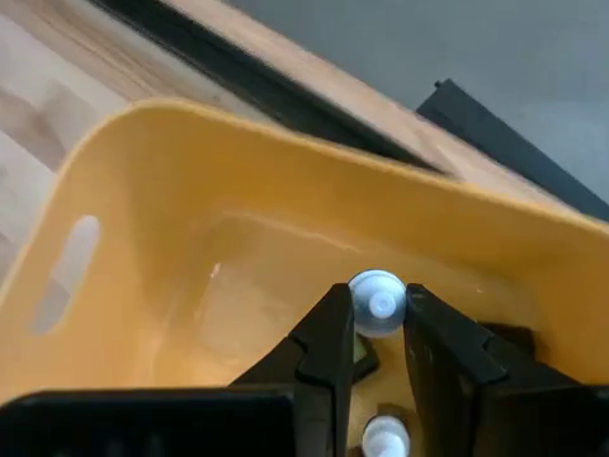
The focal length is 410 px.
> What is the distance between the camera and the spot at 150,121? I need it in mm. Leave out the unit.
157
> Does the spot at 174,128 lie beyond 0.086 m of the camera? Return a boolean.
True
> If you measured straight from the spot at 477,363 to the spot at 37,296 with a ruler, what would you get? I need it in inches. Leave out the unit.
6.1
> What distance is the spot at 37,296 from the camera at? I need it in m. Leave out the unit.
0.155
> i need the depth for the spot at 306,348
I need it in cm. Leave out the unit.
7.0
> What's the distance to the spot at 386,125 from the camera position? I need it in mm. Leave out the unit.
218
